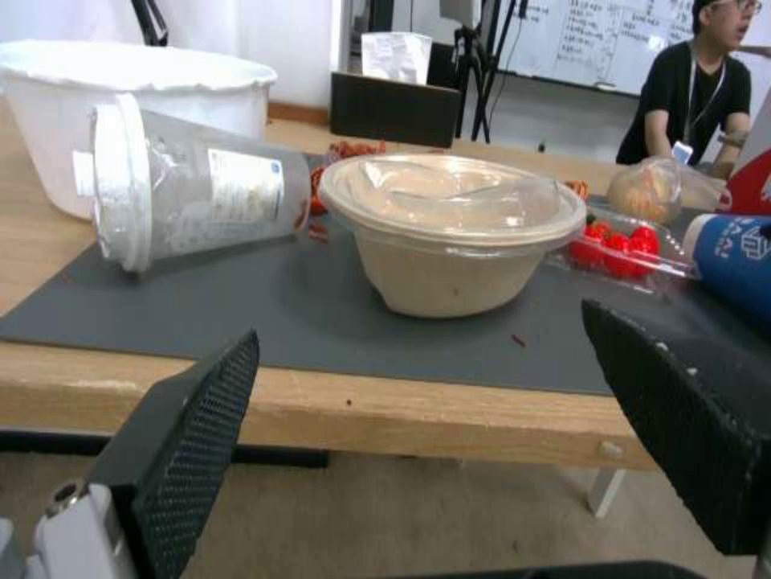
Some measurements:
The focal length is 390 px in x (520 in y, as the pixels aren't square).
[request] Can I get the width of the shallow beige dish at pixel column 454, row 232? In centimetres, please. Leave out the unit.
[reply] 14.1
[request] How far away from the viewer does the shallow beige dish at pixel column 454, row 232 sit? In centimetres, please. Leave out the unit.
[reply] 22.1
